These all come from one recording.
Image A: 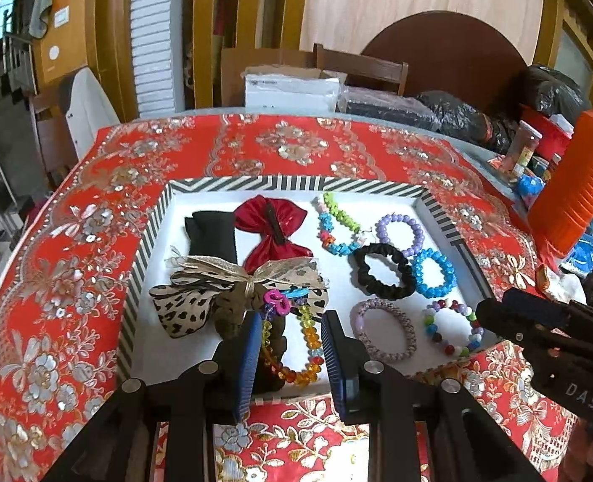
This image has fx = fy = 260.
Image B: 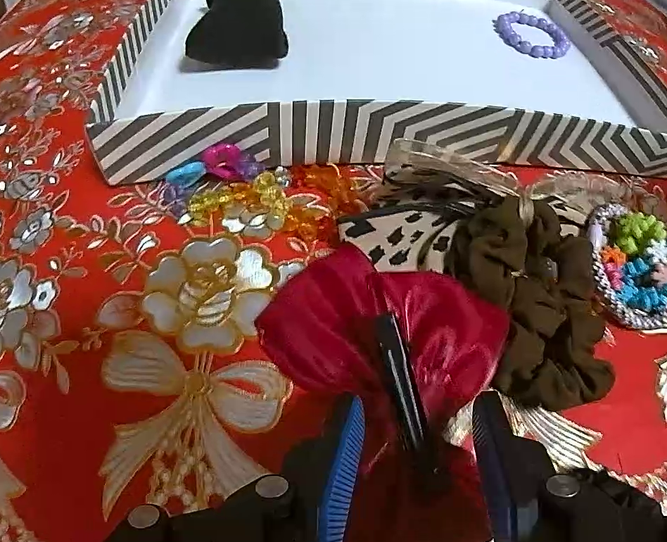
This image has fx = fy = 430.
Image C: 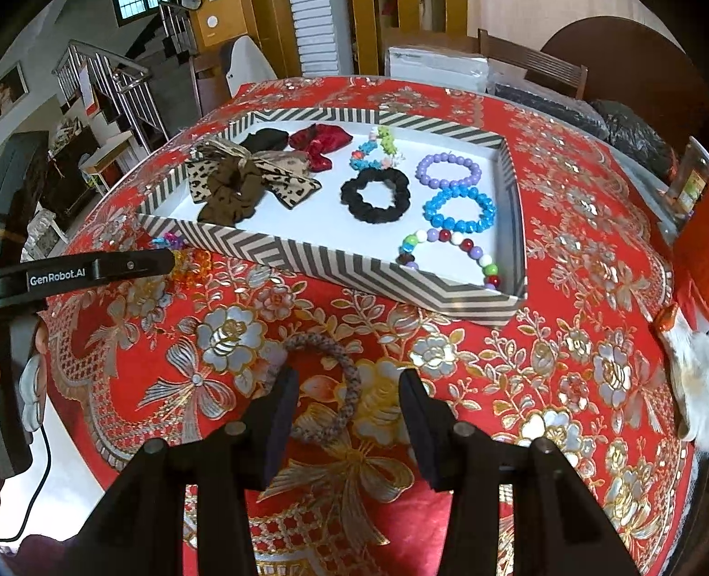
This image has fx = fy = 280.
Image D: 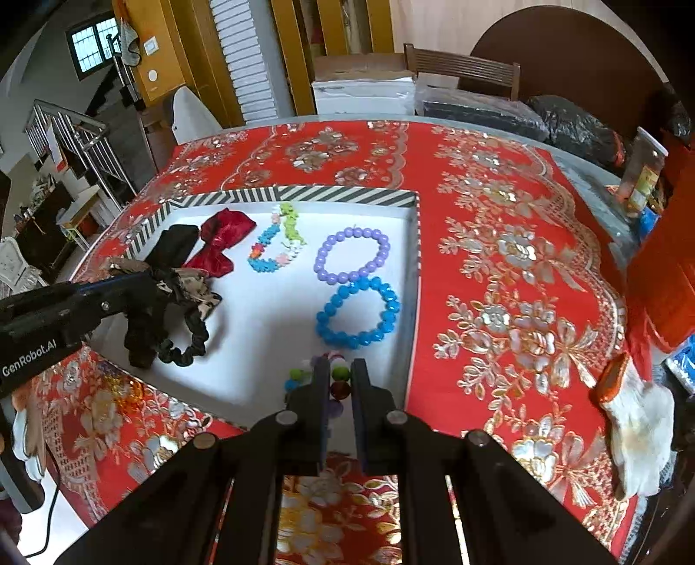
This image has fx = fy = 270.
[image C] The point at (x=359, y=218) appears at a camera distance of 22.2 cm.
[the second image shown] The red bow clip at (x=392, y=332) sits 11.7 cm from the camera.
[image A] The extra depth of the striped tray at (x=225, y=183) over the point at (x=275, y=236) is 3.7 cm.
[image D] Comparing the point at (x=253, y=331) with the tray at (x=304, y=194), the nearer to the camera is the point at (x=253, y=331).
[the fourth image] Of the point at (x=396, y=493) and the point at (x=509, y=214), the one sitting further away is the point at (x=509, y=214).
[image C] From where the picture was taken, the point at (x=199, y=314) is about 18.1 cm away.
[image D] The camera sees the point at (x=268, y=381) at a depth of 18.5 cm.
